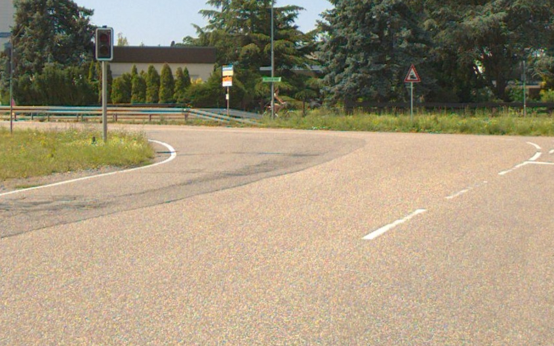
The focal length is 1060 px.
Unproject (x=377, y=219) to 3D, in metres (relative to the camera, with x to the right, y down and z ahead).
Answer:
(1.19, 0.52, 12.59)

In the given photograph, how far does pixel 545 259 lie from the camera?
990 cm

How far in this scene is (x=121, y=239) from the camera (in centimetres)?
1064

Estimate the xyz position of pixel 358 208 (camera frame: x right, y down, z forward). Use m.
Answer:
(1.05, 0.43, 13.62)

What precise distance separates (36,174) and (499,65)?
56.9m

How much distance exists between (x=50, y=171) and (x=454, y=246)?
10.4m

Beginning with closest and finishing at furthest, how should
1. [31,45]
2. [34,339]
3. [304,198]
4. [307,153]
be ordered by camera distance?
[34,339]
[304,198]
[307,153]
[31,45]

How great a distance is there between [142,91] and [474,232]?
54.3 meters

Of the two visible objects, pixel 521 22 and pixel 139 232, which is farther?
pixel 521 22

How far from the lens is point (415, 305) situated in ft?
25.7

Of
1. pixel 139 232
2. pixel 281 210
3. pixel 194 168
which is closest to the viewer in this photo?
pixel 139 232

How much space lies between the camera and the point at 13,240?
10389 millimetres

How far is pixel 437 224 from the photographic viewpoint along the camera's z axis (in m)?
12.4

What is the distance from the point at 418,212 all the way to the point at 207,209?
265 cm

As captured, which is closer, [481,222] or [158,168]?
[481,222]

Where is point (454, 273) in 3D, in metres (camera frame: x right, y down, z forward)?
(1.51, 0.81, 9.10)

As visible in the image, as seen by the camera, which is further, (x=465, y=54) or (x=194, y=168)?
(x=465, y=54)

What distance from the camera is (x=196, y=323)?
6.98 meters

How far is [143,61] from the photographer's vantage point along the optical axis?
72.1 meters

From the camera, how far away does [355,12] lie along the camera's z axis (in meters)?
65.0

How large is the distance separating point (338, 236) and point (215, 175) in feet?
24.9

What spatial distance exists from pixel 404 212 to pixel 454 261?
3527 millimetres

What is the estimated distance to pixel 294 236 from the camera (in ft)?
36.5
